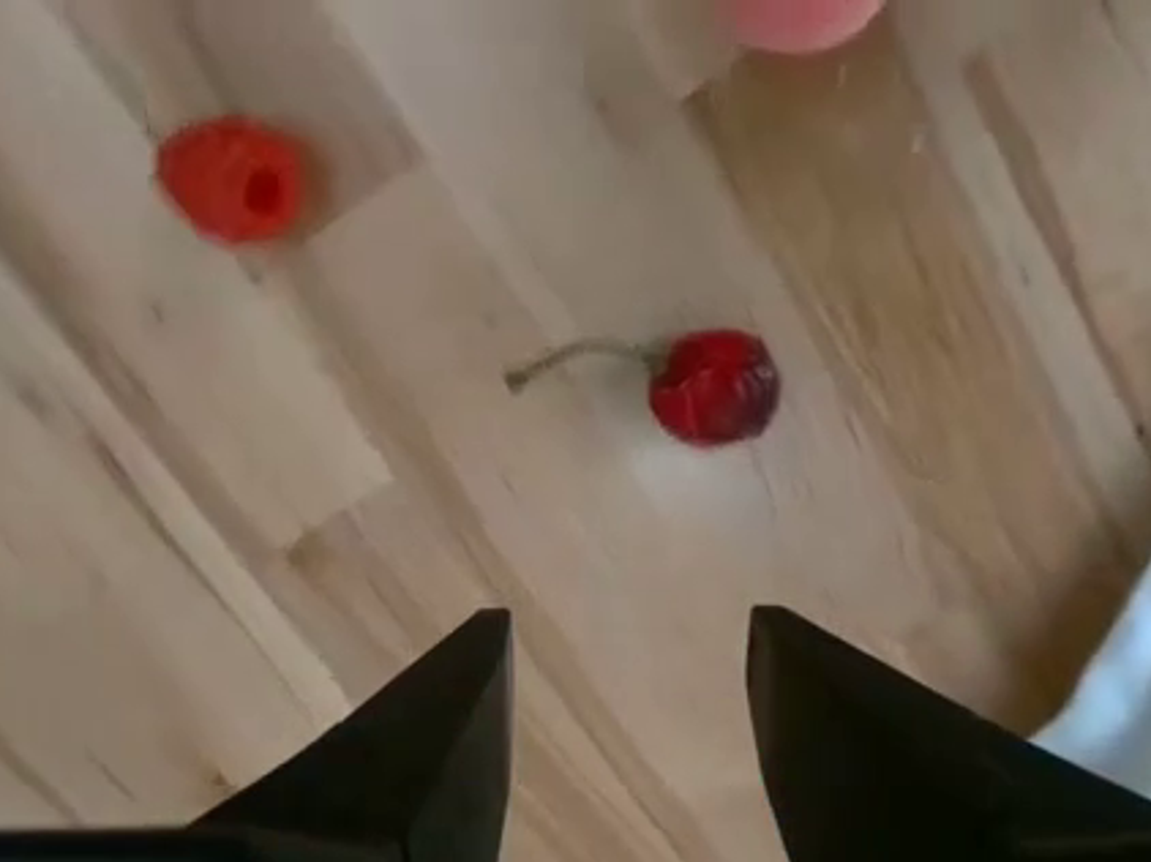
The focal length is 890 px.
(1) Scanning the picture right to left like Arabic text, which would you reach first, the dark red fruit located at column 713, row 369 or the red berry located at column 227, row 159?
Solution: the dark red fruit
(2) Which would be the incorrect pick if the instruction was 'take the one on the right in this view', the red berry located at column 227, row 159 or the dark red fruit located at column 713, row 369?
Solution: the red berry
